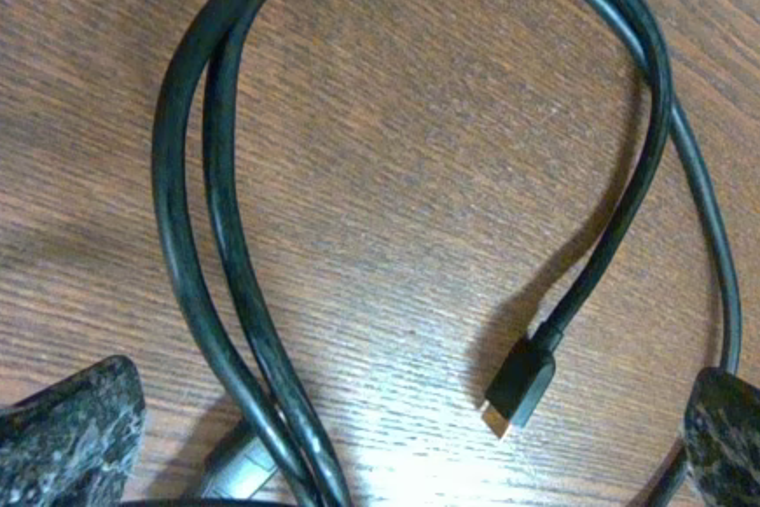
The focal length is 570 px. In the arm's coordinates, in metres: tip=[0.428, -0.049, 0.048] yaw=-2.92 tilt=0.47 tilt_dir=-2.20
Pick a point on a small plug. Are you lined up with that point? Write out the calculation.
Small plug: at (523, 378)
Going straight down, the gripper lands at: (344, 289)
Error right in the picture ~ 0.051 m
Error up in the picture ~ -0.030 m
Picture right, in the arm's axes = (cos(yaw), sin(yaw)) = (cos(-2.92), sin(-2.92)) = (-0.976, -0.220)
Picture up, in the arm's axes = (-sin(yaw), cos(yaw)) = (0.220, -0.976)
Move = error right * picture right + error up * picture up = 0.051 * (-0.976, -0.220) + (-0.030) * (0.220, -0.976) = (-0.056, 0.018) m
Target = tip + move = (0.428, -0.049) + (-0.056, 0.018) = (0.372, -0.031) m
Distance to move = sqrt((-0.056)**2 + 0.018**2) = 0.059 m
Lined up (within 0.02 m)? 0.059 >= 0.02, so no
